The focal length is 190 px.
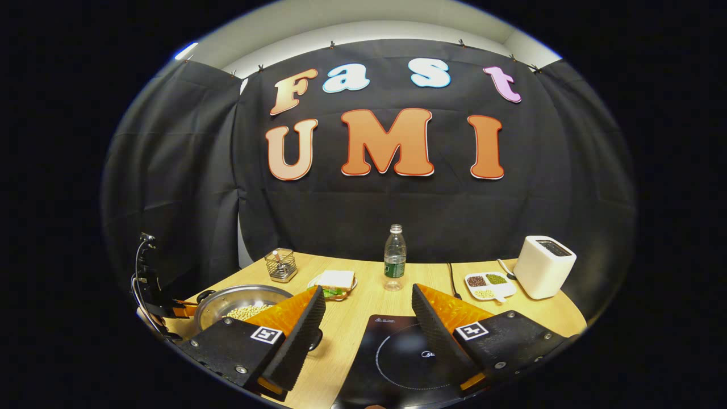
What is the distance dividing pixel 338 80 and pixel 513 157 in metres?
0.889

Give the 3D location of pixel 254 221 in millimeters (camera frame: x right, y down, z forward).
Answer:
(-606, 76, 864)

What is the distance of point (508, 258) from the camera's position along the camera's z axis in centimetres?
62.0

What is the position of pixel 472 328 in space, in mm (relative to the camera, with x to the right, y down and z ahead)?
(55, 69, 60)

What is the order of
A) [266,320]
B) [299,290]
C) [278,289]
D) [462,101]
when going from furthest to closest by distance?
[462,101] → [299,290] → [278,289] → [266,320]

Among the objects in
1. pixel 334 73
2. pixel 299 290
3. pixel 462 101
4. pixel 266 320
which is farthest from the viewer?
pixel 334 73

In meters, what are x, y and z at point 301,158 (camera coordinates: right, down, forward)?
(-0.282, -0.256, 0.754)

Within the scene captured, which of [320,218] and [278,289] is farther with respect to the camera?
[320,218]

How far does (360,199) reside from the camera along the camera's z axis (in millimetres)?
737

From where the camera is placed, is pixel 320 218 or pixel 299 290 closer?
pixel 299 290

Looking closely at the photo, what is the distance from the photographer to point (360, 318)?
1.255 feet

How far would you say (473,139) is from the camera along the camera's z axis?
0.583 meters

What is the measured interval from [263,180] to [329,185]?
1.286 feet

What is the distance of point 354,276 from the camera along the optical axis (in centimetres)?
54.9

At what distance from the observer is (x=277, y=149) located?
0.776m

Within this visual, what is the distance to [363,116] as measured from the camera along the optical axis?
2.186 feet

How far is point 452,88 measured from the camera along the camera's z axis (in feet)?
1.808

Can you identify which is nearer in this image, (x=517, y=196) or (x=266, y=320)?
(x=266, y=320)

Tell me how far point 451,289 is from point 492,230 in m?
0.368

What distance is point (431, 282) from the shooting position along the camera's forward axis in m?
0.527

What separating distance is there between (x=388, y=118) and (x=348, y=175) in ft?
1.038

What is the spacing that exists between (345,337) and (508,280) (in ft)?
1.728

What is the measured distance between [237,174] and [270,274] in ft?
2.093
